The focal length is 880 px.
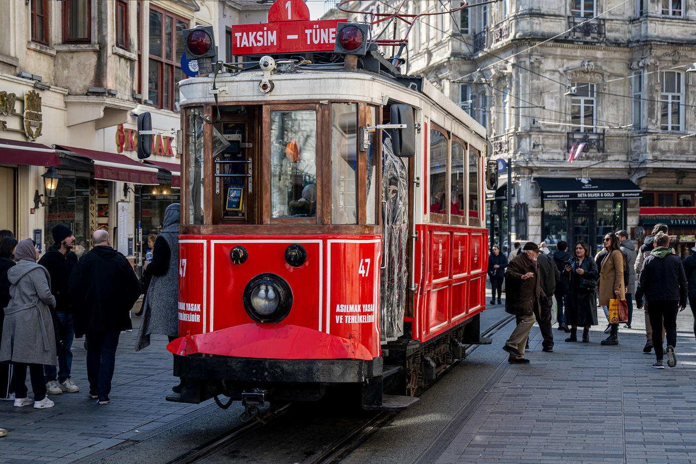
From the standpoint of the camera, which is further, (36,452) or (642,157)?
(642,157)

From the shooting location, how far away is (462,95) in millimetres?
37089

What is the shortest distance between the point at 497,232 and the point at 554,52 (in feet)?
25.4

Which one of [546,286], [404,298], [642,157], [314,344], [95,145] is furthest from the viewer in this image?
[642,157]

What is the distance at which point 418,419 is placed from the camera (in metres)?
8.50

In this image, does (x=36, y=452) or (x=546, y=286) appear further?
(x=546, y=286)

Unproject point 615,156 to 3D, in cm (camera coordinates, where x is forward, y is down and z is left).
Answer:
(3293, -282, -996)

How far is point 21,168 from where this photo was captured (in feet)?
50.9

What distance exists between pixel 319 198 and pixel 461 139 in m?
4.01

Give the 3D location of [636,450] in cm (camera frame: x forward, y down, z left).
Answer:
(715, 176, -233)

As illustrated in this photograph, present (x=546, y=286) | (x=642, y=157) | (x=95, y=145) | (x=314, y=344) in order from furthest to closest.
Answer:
(x=642, y=157), (x=95, y=145), (x=546, y=286), (x=314, y=344)

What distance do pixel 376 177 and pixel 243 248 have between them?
1.26 meters

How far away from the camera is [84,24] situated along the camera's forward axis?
16.8m

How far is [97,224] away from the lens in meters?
18.4

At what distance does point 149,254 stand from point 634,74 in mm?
21513

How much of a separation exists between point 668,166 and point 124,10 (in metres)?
22.2

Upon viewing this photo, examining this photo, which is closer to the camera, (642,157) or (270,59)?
(270,59)

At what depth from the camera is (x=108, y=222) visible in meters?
18.9

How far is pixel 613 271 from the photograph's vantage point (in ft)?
48.2

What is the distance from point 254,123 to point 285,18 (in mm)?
1332

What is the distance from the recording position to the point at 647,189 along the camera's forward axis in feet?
110

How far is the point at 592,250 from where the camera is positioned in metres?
32.9

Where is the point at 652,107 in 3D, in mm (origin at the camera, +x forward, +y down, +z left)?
(32511, -4573, -11183)
